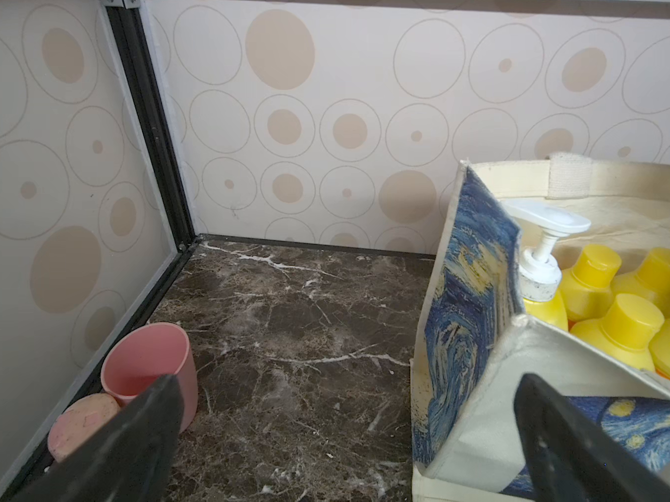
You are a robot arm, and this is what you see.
Does the end effector need a leftward or rightward shift to align with the small yellow-capped bottle at (653, 282)? Answer: right
how far ahead along the gripper direction is the pink cup at (154, 352) Answer: 19.5 cm
how far ahead along the gripper direction is the small yellow-capped bottle at (653, 282) Answer: 15.2 cm
What lateral offset do the fingertips have to make up to be aligned with the pink cup at (154, 352)? Answer: left by 21.1 cm
